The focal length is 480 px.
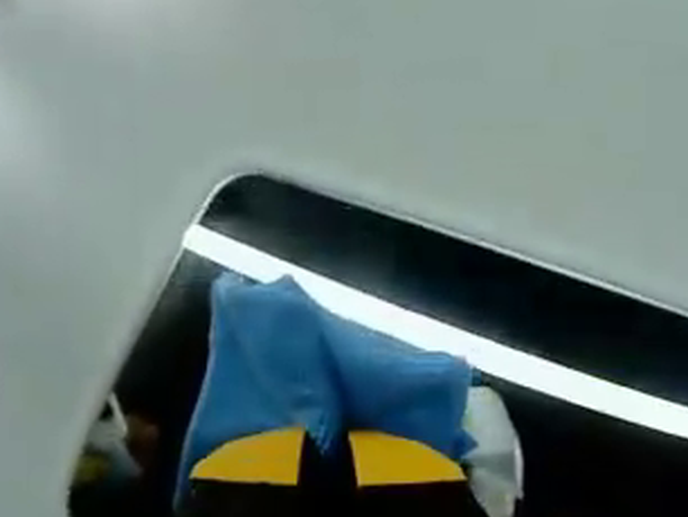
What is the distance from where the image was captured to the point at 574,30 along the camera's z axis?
17.3 centimetres

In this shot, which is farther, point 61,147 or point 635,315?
point 61,147

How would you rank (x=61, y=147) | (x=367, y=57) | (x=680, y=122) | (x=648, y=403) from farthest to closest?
(x=61, y=147) > (x=367, y=57) > (x=680, y=122) > (x=648, y=403)

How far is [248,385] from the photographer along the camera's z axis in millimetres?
120

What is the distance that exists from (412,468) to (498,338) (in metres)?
0.058

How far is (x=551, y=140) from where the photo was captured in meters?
0.159

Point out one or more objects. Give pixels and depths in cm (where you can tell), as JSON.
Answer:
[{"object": "white table", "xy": [507, 50], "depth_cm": 17.6}, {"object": "mirror", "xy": [637, 345]}, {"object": "blue cleaning cloth", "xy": [293, 367], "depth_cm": 11.6}]

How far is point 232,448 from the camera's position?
0.327ft

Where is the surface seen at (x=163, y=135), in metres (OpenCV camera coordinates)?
(-0.082, -0.055, 0.199)

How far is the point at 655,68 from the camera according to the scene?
15.9 centimetres

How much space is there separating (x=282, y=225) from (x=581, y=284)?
0.102 metres

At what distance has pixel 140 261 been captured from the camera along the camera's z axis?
0.179 m

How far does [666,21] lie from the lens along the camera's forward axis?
0.165m

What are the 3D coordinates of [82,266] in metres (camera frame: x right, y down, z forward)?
(-0.114, 0.005, 0.185)

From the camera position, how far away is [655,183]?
0.476ft

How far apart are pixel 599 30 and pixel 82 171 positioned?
0.252 m

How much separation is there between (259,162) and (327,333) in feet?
0.294

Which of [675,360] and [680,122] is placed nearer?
[675,360]
